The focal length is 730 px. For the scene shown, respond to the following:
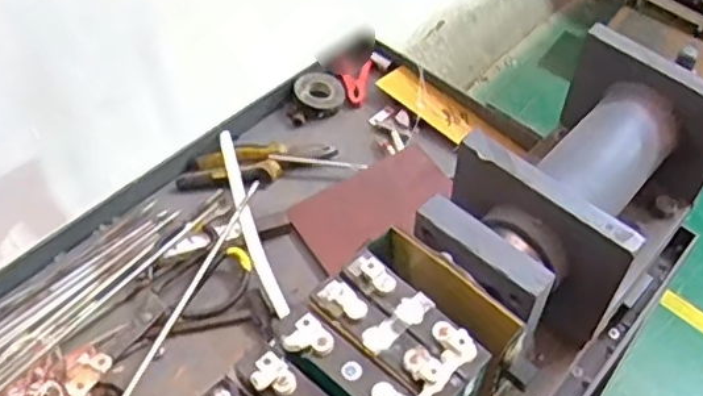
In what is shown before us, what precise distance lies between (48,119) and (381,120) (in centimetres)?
63.4

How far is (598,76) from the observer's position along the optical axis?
847 millimetres

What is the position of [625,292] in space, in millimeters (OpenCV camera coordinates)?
(343, 119, 888)

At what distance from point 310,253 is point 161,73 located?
725 mm

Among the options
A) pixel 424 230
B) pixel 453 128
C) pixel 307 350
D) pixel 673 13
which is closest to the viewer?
pixel 307 350

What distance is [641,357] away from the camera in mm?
1613

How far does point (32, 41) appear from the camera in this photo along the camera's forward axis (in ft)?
4.042

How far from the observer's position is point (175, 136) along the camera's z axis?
1.646 meters

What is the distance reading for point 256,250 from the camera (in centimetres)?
92.6

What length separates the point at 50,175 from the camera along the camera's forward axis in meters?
1.429

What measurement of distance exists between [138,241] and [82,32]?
0.515 m

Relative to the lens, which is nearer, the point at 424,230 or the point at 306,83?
the point at 424,230

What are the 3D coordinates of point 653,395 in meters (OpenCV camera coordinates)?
(0.670, 0.439, 1.582)

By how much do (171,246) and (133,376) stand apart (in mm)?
160

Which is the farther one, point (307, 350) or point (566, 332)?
point (566, 332)

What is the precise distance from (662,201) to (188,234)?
1.928ft

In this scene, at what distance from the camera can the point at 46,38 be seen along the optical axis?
125.1cm

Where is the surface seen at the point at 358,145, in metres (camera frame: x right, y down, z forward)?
(0.011, -0.076, 1.058)

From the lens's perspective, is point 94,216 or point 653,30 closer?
point 94,216

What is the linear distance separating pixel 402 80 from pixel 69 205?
752 millimetres

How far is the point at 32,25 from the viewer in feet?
3.981

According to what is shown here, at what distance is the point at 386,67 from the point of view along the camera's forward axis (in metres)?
1.134

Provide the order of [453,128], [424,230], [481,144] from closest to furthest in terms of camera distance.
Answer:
[424,230] < [481,144] < [453,128]
